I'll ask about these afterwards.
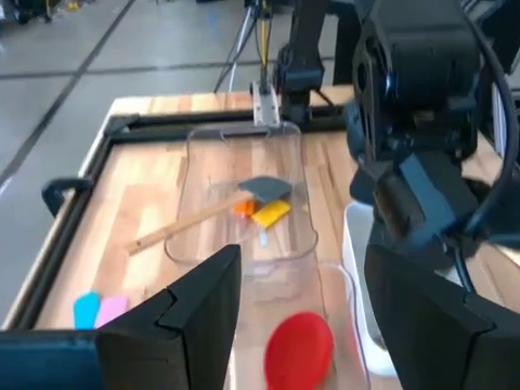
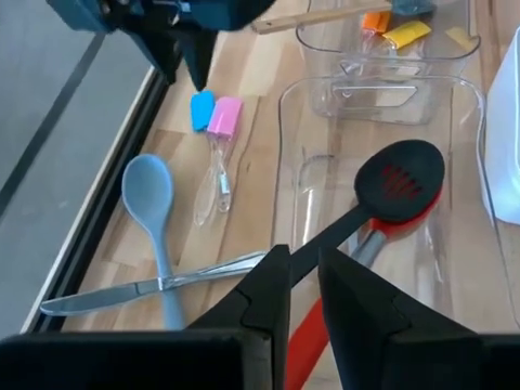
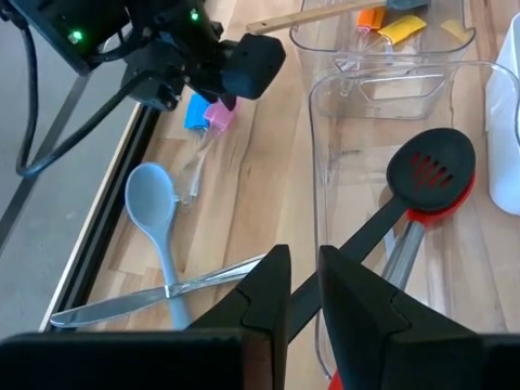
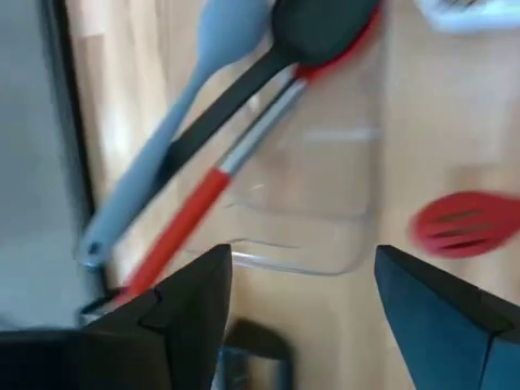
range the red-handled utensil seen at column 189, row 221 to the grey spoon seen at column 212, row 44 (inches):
5.8
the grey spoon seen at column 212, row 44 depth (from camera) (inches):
11.4
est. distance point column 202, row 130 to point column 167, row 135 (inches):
1.1
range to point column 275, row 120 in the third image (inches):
16.8
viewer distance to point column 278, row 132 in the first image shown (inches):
27.0
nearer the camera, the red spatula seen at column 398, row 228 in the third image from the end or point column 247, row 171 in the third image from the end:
red spatula seen at column 398, row 228 in the third image from the end
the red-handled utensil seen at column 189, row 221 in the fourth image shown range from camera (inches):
10.4
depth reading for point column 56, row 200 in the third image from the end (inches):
57.6
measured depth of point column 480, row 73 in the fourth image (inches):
10.4
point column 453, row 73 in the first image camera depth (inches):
8.8
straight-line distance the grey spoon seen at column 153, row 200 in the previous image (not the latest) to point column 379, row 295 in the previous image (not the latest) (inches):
13.7
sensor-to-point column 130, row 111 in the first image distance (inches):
30.3
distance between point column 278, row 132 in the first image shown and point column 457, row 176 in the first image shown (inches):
19.2
